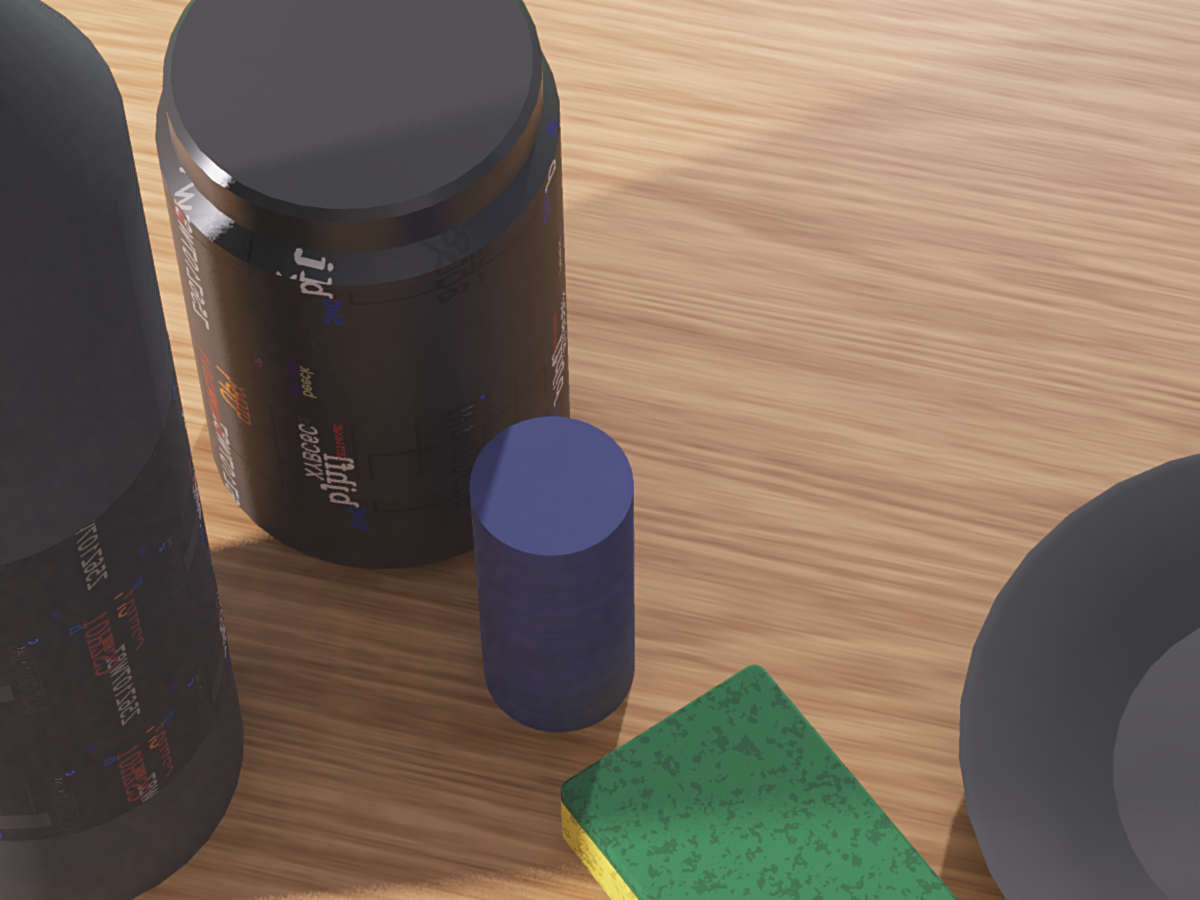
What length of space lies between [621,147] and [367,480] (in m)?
0.152

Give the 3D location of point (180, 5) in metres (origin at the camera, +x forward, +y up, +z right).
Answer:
(1.001, 0.120, -0.113)

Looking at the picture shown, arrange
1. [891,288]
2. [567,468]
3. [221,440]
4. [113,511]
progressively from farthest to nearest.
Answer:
[891,288]
[221,440]
[567,468]
[113,511]

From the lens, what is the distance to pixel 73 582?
29.21 inches

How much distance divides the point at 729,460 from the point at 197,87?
18.7 centimetres

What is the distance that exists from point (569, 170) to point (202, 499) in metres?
0.135

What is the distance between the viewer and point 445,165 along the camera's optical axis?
790mm

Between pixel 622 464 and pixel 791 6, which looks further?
pixel 791 6

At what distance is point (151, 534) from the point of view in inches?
29.75

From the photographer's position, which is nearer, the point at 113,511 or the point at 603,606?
the point at 113,511

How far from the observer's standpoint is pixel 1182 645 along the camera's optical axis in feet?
2.908

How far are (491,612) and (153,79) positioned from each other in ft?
0.711

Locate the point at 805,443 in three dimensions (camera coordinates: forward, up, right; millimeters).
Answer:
(923, 2, 51)

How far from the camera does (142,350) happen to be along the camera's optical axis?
716 millimetres

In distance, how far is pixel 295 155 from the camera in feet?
2.597

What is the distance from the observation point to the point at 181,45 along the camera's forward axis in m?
0.808

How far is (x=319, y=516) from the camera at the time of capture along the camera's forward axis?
0.882 metres
